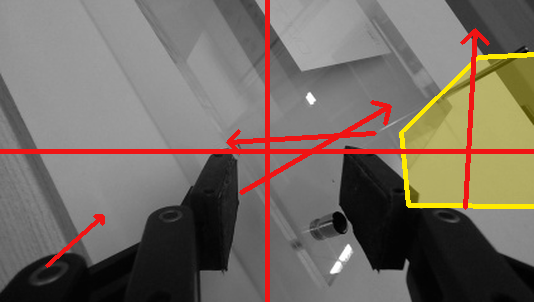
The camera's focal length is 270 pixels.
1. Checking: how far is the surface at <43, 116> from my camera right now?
About 12.3 centimetres from the camera.
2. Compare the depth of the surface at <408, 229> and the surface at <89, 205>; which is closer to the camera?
The surface at <408, 229> is closest.
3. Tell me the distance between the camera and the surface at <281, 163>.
The surface at <281, 163> sits about 16.7 centimetres away.
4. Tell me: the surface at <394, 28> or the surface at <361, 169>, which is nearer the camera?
Closer: the surface at <361, 169>
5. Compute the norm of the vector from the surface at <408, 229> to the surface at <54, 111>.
Best guess: 15.1 centimetres.
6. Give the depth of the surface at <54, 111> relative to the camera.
Its depth is about 12.6 centimetres.
